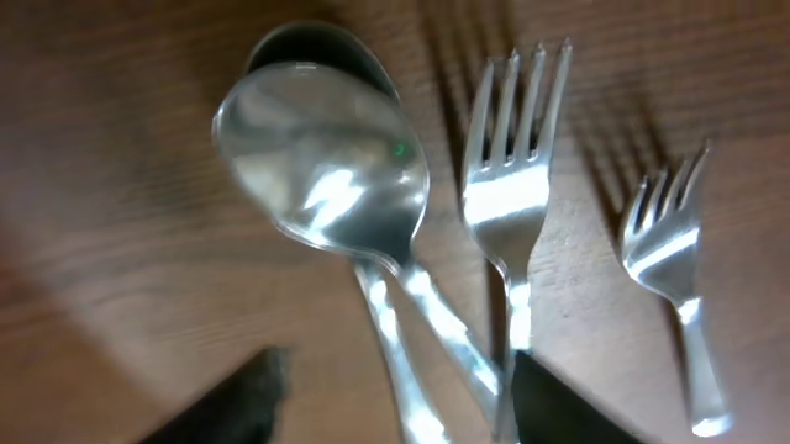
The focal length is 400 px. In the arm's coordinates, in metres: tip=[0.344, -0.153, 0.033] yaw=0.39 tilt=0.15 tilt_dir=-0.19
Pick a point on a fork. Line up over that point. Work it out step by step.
Fork: at (512, 185)
Where the gripper would land: (375, 265)
Offset right in the image ≈ 0.041 m
Offset up in the image ≈ 0.027 m
Image right, in the arm's axes = (cos(yaw), sin(yaw)) = (cos(0.39), sin(0.39)) = (0.925, 0.380)
Image up, in the arm's axes = (-sin(yaw), cos(yaw)) = (-0.380, 0.925)
Move = offset right · image right + offset up · image up = 0.041 · (0.925, 0.380) + 0.027 · (-0.380, 0.925) = (0.028, 0.041) m
Target = tip + move = (0.344, -0.153) + (0.028, 0.041) = (0.372, -0.112) m
Length of the move = √(0.028² + 0.041²) = 0.050 m
Lined up before moving (within 0.02 m)? 0.050 ≥ 0.02, so no
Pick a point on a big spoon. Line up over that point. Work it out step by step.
Big spoon: at (327, 162)
Where the gripper would land: (375, 265)
Offset right in the image ≈ -0.011 m
Offset up in the image ≈ 0.047 m
Image right, in the arm's axes = (cos(yaw), sin(yaw)) = (cos(0.39), sin(0.39)) = (0.925, 0.380)
Image up, in the arm's axes = (-sin(yaw), cos(yaw)) = (-0.380, 0.925)
Move = offset right · image right + offset up · image up = -0.011 · (0.925, 0.380) + 0.047 · (-0.380, 0.925) = (-0.028, 0.039) m
Target = tip + move = (0.344, -0.153) + (-0.028, 0.039) = (0.316, -0.114) m
Length of the move = √((-0.028)² + 0.039²) = 0.048 m
Lined up before moving (within 0.02 m)? 0.048 ≥ 0.02, so no
